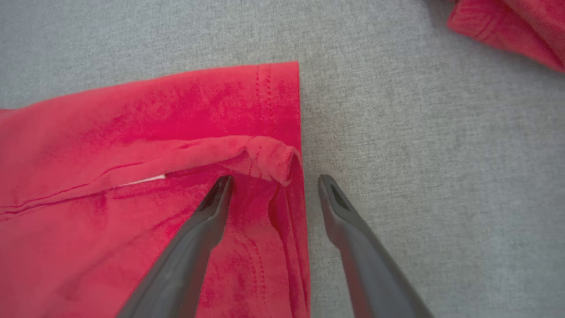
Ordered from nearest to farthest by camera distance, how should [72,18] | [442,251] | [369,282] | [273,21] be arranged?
[369,282]
[442,251]
[273,21]
[72,18]

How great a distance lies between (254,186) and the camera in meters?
0.10

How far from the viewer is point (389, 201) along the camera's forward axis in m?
0.10

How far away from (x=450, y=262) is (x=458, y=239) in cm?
1.1

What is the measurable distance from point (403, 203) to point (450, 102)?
5.2 cm

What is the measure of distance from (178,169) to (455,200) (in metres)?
0.13

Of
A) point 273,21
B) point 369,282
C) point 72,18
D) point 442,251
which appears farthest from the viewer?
point 72,18

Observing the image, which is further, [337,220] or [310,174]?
[310,174]

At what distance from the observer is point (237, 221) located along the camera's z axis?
101 millimetres

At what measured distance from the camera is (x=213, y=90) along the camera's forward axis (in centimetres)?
9.7

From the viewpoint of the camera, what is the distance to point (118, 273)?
4.21 inches

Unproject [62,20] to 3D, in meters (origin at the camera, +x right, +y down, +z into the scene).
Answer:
(-0.161, -0.101, 0.147)

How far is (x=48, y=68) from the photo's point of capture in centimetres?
14.0

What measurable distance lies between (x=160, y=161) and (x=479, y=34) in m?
0.15

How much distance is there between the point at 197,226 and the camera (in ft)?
0.25

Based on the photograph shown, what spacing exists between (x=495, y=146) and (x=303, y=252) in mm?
99

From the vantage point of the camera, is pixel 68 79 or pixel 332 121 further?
pixel 68 79

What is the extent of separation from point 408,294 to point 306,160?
65 mm

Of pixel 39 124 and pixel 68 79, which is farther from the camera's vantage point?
pixel 68 79

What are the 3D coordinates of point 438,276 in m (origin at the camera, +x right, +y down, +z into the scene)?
(0.070, 0.053, 0.094)

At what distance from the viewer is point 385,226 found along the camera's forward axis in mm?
98

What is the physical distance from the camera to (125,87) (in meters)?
0.10

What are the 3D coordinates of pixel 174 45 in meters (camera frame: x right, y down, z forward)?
(-0.063, -0.065, 0.124)
